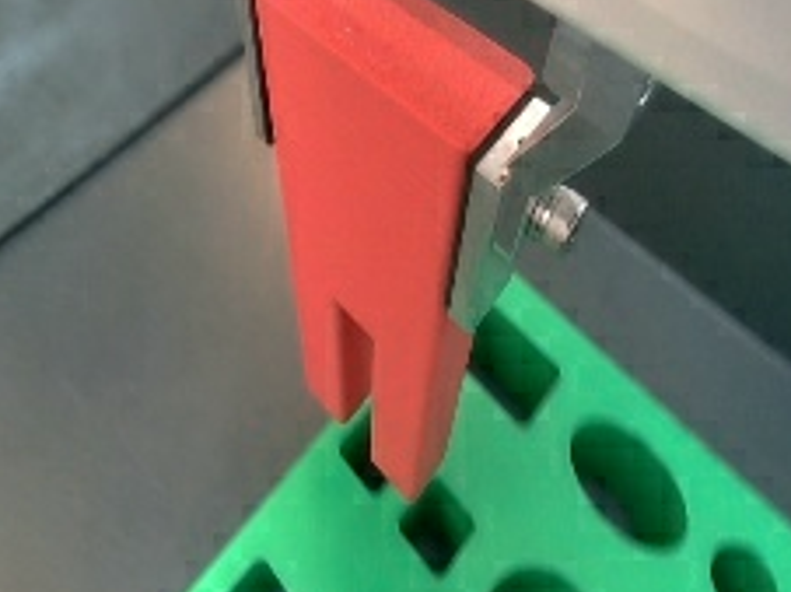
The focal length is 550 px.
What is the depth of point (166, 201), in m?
0.399
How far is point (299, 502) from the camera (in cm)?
25.1
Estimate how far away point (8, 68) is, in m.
0.391
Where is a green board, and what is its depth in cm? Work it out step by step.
Position in the image: (670, 590)
Endpoints: (253, 518), (778, 518)
Span in the image = 778 - 253 = 525 px
Actual span: about 23.3 cm
Distance = focal length * actual span / span in the image = 550 * 23.3 / 525 = 24.4 cm
